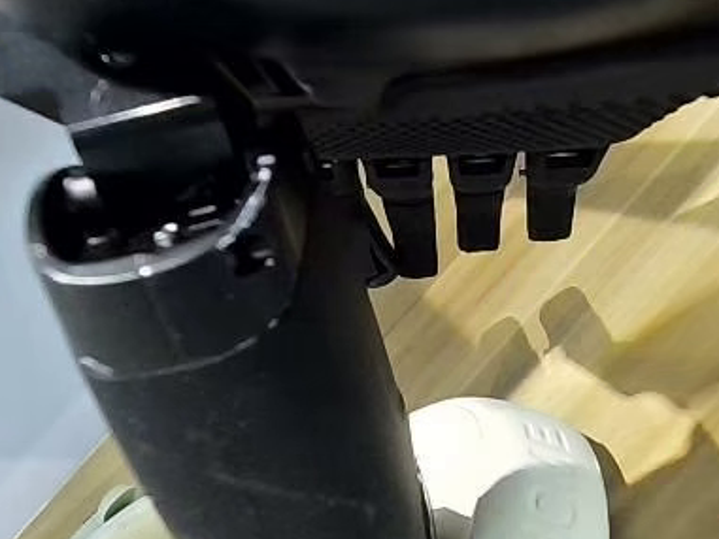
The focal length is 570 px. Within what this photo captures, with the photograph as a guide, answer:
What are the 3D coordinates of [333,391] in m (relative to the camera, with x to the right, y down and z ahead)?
(-0.003, 0.014, 0.065)

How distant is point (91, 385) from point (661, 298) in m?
0.168

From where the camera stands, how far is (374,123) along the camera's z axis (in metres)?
0.064

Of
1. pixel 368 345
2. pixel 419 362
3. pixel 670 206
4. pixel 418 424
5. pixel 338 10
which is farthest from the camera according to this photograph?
pixel 419 362

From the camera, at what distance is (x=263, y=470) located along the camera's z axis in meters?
0.066

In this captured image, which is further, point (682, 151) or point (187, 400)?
point (682, 151)

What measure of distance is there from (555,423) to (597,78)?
90 millimetres

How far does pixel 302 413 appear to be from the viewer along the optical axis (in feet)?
0.208

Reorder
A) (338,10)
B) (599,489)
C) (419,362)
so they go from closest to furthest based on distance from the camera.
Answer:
1. (338,10)
2. (599,489)
3. (419,362)

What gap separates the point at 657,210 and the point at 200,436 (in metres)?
0.199

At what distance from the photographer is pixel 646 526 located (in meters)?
0.133

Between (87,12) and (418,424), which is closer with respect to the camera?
(87,12)

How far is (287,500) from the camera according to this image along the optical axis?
68 millimetres

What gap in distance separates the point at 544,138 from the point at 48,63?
0.182 ft

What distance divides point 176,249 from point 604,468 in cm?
13.7

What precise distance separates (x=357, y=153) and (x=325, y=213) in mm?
15

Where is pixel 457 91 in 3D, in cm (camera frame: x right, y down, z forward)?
(1.0, -1.8, 5.7)

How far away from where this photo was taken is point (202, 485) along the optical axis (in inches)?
2.62

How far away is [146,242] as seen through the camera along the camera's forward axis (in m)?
0.057

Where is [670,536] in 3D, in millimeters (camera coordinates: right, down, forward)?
(74, 63, 127)

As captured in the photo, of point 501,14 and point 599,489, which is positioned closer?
point 501,14

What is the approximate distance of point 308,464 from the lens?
0.218 feet

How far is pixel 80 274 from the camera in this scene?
54 millimetres
